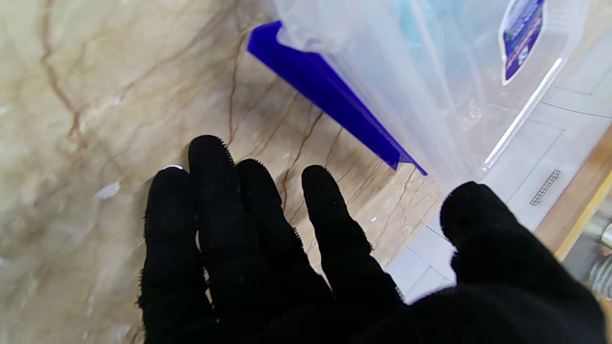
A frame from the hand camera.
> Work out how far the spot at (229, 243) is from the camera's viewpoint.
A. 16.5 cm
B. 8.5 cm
B
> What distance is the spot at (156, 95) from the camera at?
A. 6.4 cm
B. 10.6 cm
B
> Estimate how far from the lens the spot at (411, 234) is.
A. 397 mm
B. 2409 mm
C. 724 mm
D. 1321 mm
A
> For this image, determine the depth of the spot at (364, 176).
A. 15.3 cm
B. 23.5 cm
B
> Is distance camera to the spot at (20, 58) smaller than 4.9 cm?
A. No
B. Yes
A
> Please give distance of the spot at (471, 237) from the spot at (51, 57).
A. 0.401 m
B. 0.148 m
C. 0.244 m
B
